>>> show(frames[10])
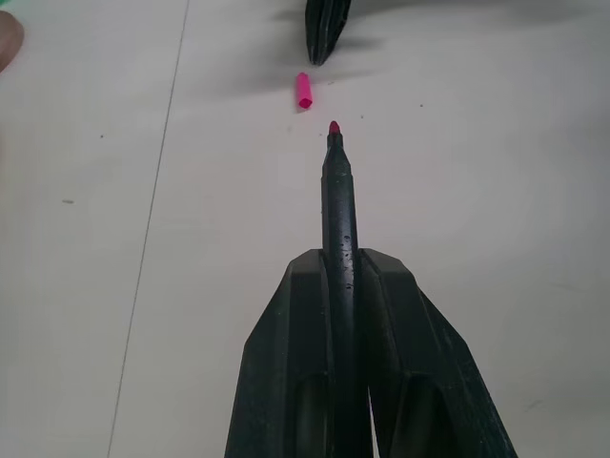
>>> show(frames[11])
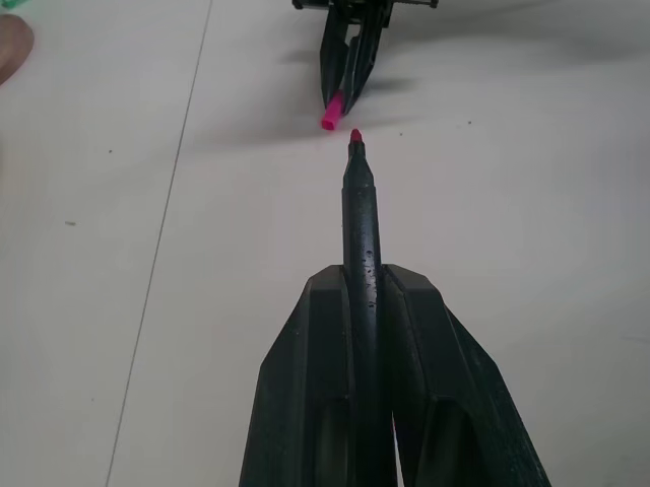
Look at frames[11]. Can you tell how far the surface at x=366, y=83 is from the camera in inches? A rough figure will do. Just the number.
12
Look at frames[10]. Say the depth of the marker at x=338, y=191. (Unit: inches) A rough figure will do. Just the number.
4
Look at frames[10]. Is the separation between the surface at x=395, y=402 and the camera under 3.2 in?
Yep
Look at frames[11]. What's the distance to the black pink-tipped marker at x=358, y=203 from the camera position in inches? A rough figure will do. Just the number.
4
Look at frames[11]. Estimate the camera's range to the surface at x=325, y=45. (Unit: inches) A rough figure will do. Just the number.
11
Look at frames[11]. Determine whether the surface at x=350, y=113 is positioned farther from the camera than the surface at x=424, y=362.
Yep
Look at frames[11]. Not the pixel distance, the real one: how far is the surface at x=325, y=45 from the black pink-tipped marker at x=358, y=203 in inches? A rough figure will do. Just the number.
8
